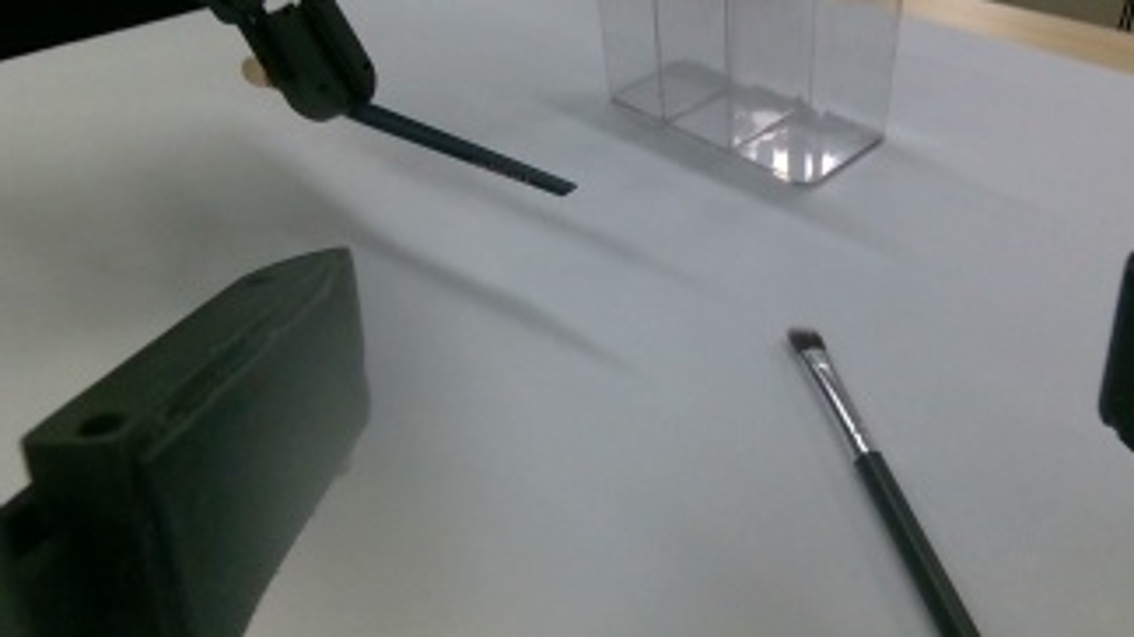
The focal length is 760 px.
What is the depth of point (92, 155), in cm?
37.0
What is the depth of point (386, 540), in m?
0.192
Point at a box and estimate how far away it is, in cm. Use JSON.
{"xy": [775, 54], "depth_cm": 28.1}
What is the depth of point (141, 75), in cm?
44.5
